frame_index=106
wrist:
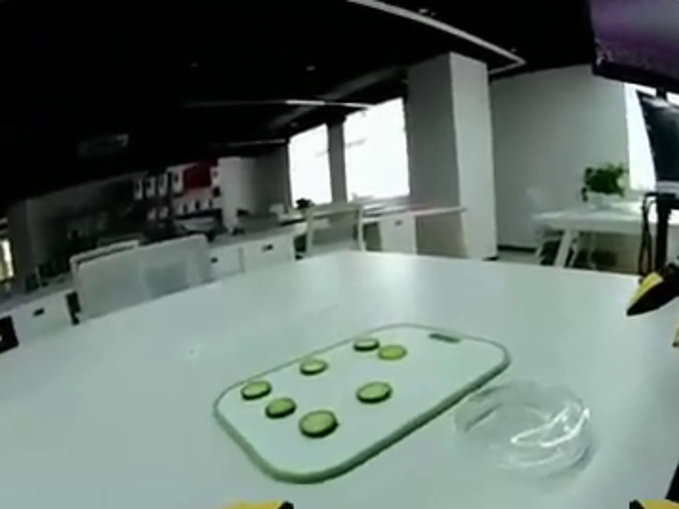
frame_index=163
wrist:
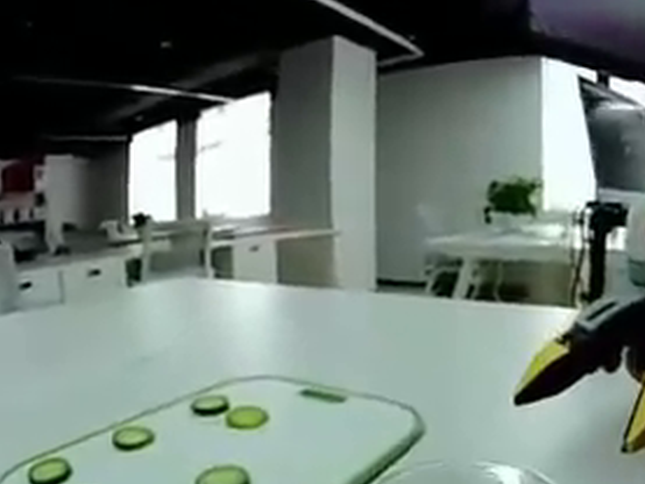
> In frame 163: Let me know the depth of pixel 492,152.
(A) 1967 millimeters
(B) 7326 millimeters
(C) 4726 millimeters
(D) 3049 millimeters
(C)
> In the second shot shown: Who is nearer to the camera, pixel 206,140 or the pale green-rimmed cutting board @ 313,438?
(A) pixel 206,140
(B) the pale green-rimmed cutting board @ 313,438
(B)
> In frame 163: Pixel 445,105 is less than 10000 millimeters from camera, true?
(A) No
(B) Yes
(B)
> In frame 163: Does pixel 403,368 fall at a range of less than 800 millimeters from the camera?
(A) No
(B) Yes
(B)
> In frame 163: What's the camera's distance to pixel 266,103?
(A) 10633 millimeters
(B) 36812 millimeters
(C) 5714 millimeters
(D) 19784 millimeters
(C)
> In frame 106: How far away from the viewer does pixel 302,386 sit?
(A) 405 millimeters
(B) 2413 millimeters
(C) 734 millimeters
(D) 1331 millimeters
(A)
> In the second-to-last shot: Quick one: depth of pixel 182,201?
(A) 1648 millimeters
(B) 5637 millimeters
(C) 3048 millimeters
(B)
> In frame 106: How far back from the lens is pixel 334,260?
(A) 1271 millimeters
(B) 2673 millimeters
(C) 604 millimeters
(A)
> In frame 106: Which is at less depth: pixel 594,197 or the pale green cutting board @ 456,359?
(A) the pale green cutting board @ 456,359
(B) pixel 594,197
(A)
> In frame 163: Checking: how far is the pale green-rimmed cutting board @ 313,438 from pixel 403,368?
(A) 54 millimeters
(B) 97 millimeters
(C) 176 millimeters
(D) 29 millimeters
(C)
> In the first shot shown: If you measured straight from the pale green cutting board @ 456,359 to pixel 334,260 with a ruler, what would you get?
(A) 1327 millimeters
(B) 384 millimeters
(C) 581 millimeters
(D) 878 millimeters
(D)
